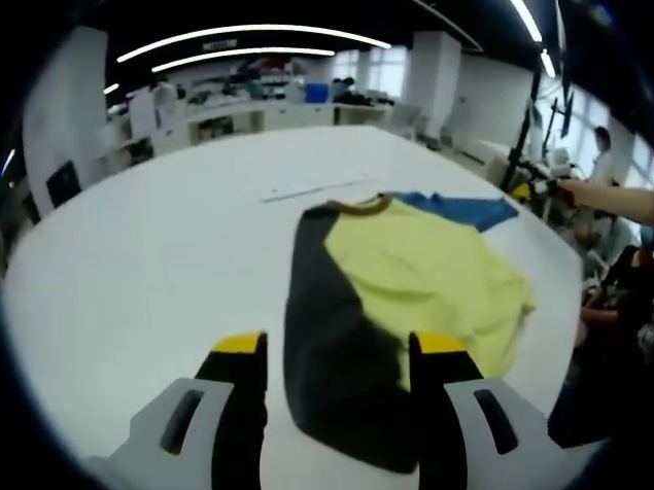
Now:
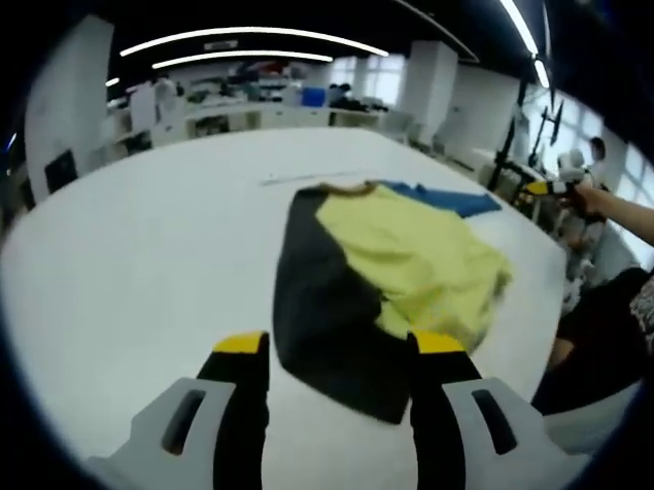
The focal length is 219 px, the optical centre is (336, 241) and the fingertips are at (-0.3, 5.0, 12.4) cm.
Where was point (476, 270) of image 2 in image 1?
[499, 301]
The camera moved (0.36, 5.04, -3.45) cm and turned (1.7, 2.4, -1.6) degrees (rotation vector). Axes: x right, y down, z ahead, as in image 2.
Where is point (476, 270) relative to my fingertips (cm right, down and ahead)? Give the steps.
In image 1: (499, 301)
Lens distortion: too large to triangulate
Depth ≈ 25.0 cm
Right of the camera ≈ 18.8 cm
Down from the camera ≈ 3.8 cm
Offset = (right, down, depth) - fingertips = (18.8, 3.8, 25.0) - (-0.3, 5.0, 12.4) = (19.1, -1.2, 12.6) cm
If I closed now, would that point be between the fingertips? no
